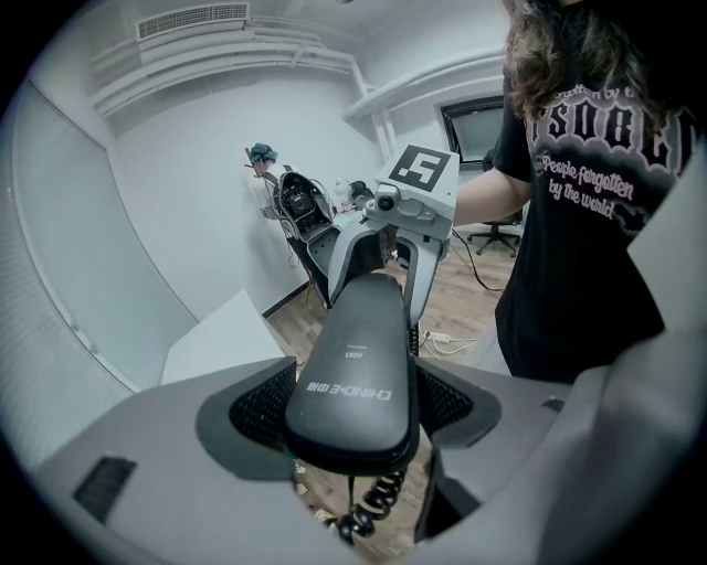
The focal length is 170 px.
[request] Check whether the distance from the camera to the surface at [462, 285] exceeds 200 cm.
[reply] no
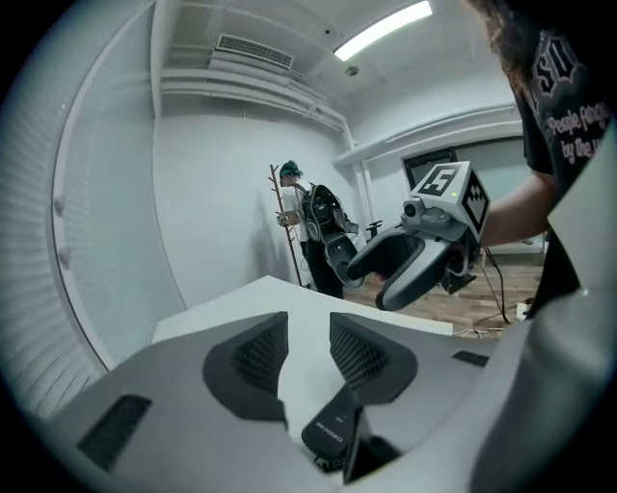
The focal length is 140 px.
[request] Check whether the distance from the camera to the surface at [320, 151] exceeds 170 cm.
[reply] yes
